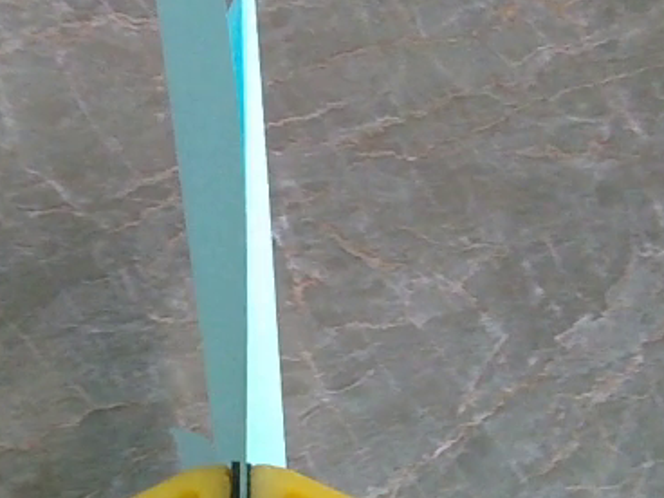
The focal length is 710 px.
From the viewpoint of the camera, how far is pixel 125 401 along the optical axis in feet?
0.653

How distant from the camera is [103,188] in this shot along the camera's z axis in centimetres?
21.9

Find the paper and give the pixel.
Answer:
(226,174)

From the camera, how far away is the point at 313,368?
0.226 m

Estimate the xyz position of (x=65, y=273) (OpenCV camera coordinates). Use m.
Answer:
(-0.080, 0.007, 0.204)

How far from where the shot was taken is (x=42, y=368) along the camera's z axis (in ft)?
0.632

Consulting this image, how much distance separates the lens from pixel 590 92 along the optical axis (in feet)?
1.065

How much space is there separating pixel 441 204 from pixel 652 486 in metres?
0.122

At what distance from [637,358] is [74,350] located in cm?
20.5

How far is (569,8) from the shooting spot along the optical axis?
1.116 feet

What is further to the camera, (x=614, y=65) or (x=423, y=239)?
(x=614, y=65)

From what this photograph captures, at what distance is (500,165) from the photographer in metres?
0.288

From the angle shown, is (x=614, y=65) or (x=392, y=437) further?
(x=614, y=65)

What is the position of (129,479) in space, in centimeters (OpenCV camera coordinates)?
(-5.7, 6.4, 19.2)

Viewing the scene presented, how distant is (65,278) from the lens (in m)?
0.204

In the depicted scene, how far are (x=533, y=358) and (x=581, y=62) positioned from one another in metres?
0.146

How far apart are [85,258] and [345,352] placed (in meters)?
0.088

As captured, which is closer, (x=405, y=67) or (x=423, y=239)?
(x=423, y=239)
